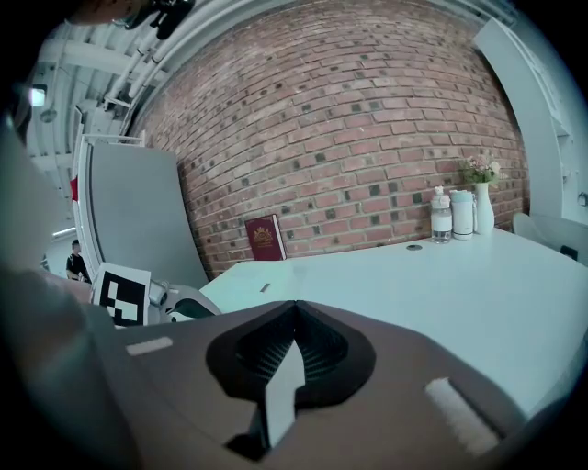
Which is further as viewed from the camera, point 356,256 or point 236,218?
point 236,218

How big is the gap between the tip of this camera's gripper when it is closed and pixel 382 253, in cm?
48.0

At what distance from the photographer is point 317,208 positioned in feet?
1.847

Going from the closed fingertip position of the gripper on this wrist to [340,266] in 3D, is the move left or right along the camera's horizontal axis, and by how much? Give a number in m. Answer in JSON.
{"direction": "right", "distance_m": 0.161}

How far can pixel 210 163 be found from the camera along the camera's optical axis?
2.113 ft

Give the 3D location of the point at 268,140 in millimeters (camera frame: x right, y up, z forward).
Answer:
(-120, 402, 542)

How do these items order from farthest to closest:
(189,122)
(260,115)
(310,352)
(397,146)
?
(189,122)
(260,115)
(397,146)
(310,352)

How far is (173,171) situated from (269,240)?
2.333 ft

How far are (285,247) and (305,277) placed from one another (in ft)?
0.734

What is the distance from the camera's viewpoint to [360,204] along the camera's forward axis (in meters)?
0.513

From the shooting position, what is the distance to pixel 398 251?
43.6 centimetres

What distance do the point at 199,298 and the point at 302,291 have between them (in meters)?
0.271

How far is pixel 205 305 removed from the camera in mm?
182

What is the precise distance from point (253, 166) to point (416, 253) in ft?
2.429

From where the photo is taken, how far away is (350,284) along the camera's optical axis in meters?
0.354

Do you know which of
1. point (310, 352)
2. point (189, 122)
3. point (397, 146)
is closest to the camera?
point (310, 352)

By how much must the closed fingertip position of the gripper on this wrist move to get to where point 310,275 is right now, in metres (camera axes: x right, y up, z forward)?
(0.055, -0.095, 0.349)

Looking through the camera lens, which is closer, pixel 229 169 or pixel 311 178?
pixel 311 178

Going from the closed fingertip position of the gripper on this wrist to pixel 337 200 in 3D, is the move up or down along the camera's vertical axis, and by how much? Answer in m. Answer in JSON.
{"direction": "up", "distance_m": 0.179}

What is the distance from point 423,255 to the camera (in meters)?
0.355

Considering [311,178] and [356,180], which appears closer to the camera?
[356,180]

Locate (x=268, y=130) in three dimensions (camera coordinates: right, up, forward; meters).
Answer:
(-0.121, 0.449, 0.529)

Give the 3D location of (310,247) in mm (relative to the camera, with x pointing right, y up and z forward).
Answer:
(67, -68, 610)

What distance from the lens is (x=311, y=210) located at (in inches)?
22.47

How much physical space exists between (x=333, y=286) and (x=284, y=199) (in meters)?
0.402

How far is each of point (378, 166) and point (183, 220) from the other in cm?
100.3

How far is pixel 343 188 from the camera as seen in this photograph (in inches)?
20.35
